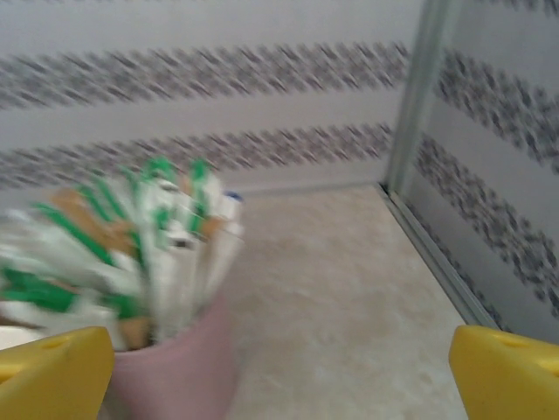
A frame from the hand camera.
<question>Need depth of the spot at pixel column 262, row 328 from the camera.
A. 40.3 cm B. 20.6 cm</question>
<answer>A</answer>
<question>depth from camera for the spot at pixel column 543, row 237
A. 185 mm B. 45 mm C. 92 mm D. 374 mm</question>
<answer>D</answer>
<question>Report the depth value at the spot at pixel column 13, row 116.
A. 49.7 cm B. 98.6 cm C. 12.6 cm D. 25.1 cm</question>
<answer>A</answer>
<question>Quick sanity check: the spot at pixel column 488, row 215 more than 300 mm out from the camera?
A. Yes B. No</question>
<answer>A</answer>
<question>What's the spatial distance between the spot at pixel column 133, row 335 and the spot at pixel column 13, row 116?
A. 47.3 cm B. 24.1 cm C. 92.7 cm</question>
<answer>A</answer>
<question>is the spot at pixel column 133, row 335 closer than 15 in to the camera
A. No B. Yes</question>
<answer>B</answer>
